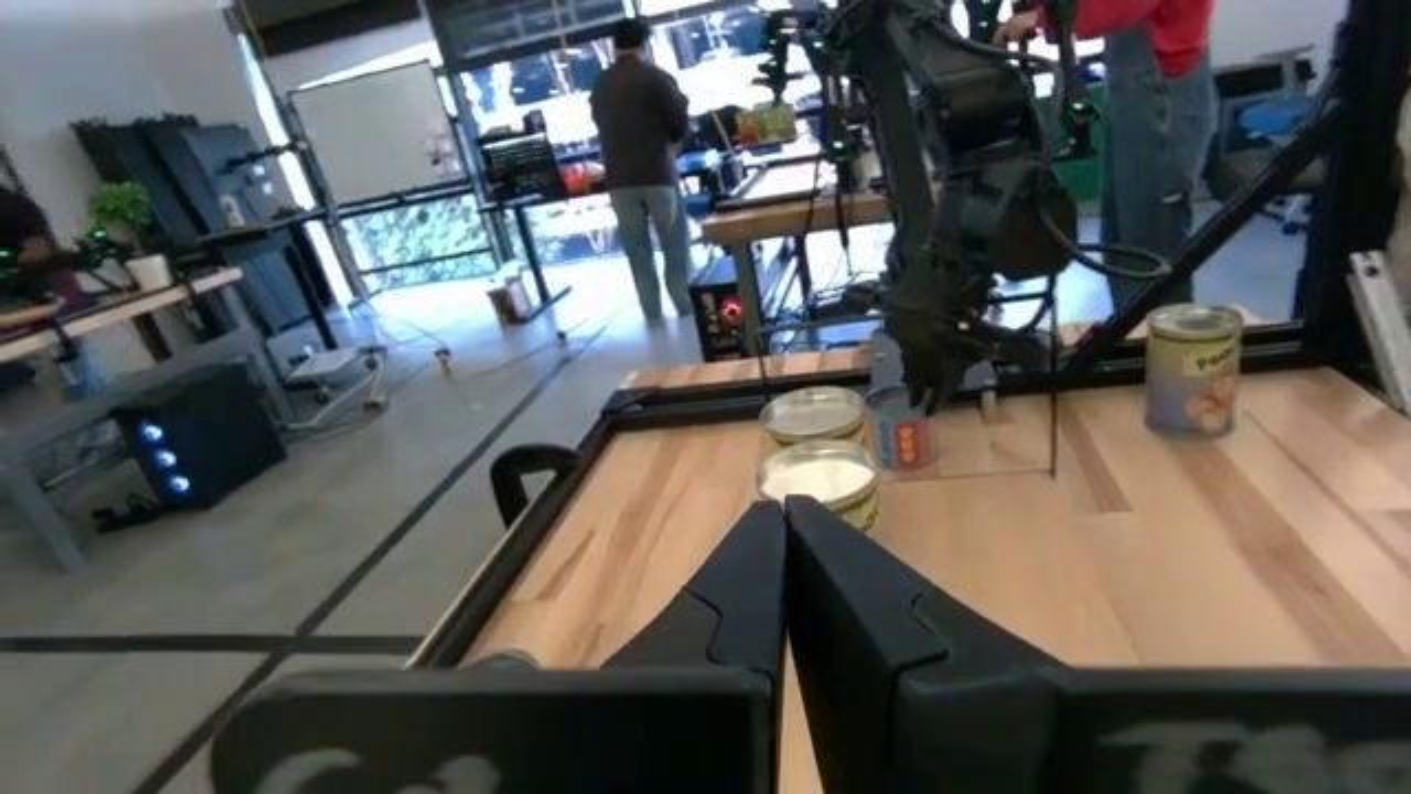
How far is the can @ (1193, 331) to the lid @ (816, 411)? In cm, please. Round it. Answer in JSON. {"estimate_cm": 35}
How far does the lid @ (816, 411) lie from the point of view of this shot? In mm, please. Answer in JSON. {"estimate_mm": 462}
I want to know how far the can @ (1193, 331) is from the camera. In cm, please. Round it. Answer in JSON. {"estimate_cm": 57}
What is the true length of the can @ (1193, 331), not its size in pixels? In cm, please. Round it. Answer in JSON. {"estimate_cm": 11}
